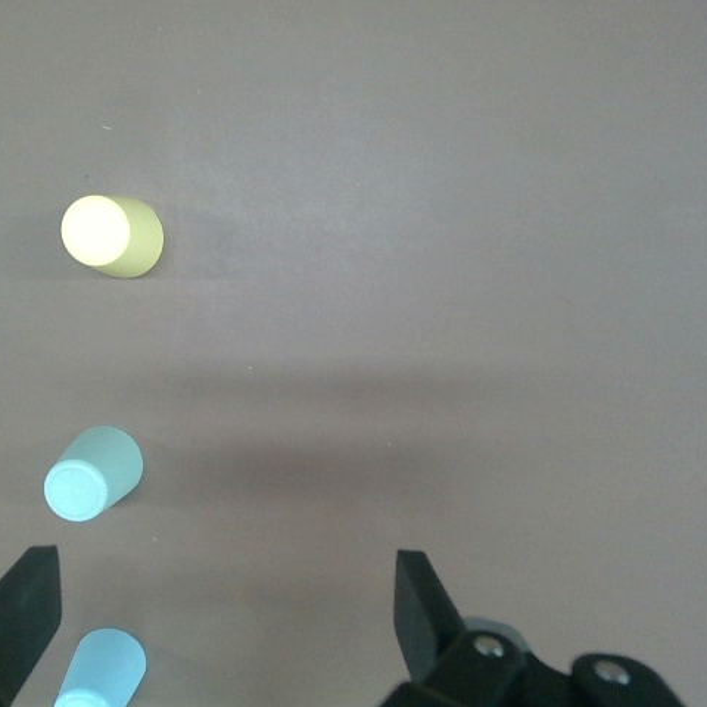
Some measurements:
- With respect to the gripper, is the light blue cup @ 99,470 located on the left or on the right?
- That's left.
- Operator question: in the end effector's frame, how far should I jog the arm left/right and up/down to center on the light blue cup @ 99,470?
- Shift 13.5 cm to the left and 7.7 cm down.
